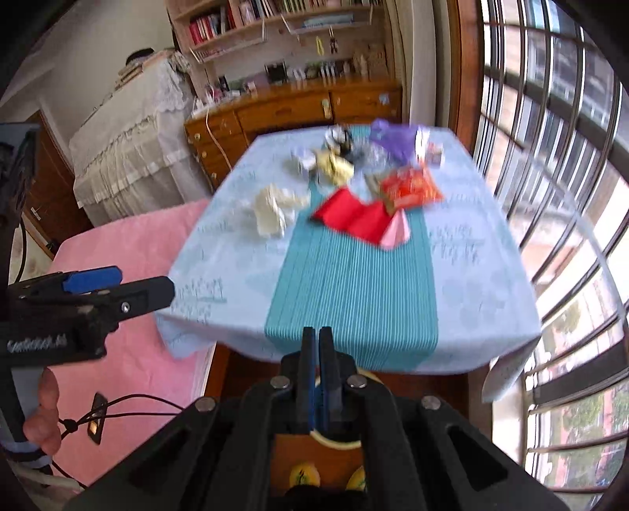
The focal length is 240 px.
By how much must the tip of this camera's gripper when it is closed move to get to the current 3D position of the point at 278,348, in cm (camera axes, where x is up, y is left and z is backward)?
(-7.9, 5.6, -20.8)

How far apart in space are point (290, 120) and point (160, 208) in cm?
112.9

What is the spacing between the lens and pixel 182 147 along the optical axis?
116.6 cm

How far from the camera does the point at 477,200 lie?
38.9cm

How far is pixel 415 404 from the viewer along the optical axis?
6.9 cm

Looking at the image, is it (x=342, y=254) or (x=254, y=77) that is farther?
(x=254, y=77)

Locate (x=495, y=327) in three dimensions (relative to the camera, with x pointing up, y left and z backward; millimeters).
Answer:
(-78, -242, -251)

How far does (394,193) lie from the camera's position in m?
0.40

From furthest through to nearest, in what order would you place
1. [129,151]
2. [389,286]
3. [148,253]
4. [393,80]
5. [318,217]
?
[129,151] → [393,80] → [148,253] → [318,217] → [389,286]

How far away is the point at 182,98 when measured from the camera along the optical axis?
39.80 inches

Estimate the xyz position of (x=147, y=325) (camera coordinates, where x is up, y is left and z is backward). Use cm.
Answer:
(-14.8, 45.0, -51.4)

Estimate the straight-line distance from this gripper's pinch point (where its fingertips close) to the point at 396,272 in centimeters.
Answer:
23.3

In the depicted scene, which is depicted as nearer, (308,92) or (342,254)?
(342,254)

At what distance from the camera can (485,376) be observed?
53.7 centimetres

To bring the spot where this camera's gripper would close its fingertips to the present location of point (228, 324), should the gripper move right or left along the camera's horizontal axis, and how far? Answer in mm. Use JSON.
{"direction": "left", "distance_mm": 127}

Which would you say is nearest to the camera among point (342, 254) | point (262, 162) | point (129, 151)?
point (342, 254)

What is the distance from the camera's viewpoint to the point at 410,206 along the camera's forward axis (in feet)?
1.22

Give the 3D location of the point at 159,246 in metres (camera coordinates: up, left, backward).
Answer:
(0.080, 0.521, -0.676)

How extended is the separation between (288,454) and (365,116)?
4.894 ft

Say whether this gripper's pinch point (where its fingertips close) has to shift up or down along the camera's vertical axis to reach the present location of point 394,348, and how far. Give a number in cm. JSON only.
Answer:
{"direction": "down", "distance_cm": 6.2}

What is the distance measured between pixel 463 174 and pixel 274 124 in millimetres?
964

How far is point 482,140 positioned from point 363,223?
2.426 feet

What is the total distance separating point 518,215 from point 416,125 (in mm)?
591

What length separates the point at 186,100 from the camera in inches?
41.10

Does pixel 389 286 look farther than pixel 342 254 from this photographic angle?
No

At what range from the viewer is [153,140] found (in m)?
1.01

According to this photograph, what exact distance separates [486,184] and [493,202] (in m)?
0.06
